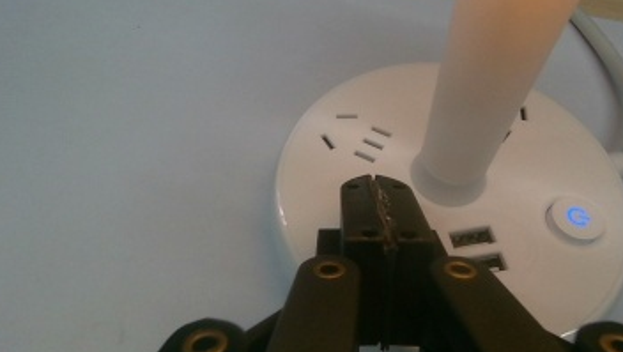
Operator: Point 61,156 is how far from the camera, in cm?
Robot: 18.0 cm
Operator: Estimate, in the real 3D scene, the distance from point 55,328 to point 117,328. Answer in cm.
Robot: 2.2 cm
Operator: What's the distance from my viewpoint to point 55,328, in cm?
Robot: 13.6 cm
